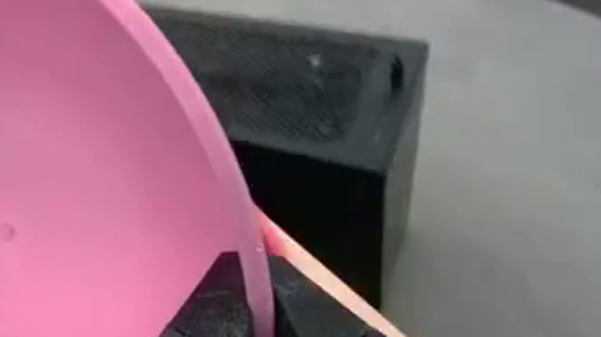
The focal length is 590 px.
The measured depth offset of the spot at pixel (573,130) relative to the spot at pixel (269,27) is 0.52 meters.
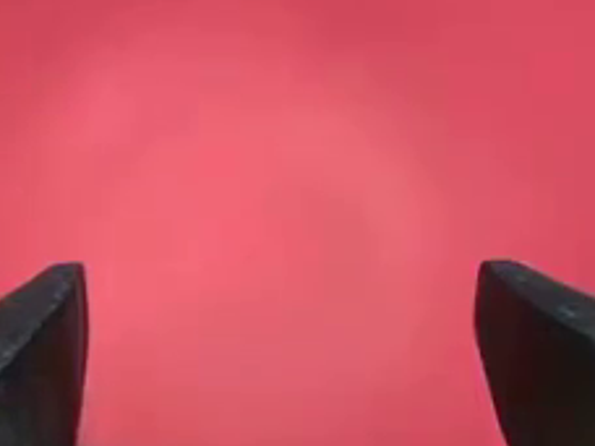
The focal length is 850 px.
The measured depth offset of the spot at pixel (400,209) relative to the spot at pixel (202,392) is 0.03 meters.
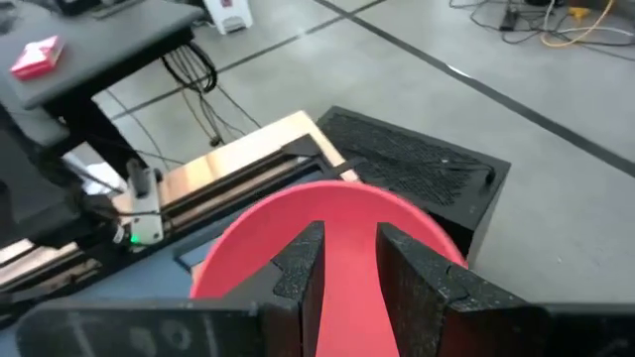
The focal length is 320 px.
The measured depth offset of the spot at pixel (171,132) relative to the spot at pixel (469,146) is 0.52 meters.
